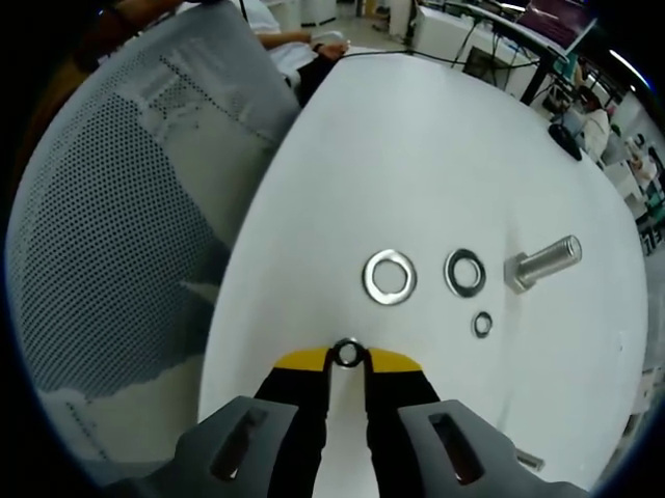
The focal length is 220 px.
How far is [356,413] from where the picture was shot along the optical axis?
0.109m

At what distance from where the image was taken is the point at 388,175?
16.4 centimetres

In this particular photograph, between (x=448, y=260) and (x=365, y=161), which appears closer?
(x=448, y=260)

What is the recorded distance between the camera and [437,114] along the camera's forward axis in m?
0.199

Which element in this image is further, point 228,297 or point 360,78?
point 360,78

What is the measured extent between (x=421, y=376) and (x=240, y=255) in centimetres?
13.1

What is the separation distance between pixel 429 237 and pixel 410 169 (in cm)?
6.2

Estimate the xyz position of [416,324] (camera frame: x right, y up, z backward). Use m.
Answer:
(0.047, -0.044, -0.128)

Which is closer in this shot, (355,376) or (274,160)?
(355,376)

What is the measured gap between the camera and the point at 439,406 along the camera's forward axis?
0.057 m

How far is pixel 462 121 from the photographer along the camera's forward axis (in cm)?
19.8

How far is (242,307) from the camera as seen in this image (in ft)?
0.426

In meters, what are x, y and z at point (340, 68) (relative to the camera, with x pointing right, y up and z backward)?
(0.000, 0.268, -0.236)

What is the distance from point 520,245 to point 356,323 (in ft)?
0.515

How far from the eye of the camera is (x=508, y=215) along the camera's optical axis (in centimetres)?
15.6

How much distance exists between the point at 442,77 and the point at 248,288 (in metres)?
0.400

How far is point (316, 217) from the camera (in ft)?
0.497

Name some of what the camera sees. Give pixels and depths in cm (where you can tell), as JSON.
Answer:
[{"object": "upright bolt", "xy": [542, 263]}, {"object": "tabletop", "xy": [417, 135], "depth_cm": 18.3}]
